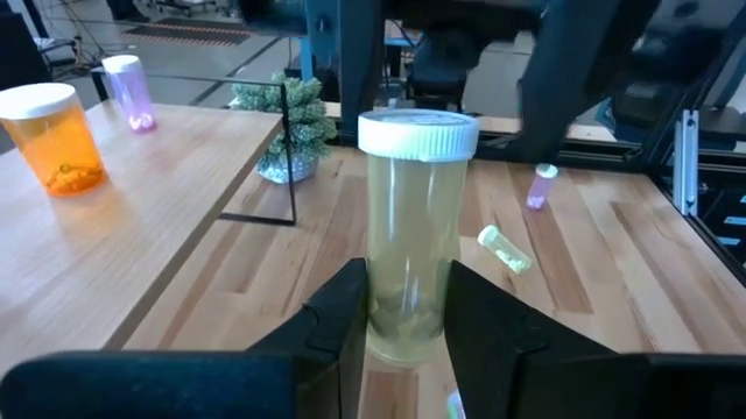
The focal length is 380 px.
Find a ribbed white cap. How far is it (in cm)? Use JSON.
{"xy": [408, 134], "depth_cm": 7.7}
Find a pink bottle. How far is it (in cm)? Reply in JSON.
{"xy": [122, 65], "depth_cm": 31.9}
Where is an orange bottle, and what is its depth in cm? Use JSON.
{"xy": [42, 115], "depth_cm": 23.7}
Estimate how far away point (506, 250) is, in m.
0.438
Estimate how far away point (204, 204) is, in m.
0.266
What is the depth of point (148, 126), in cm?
35.5
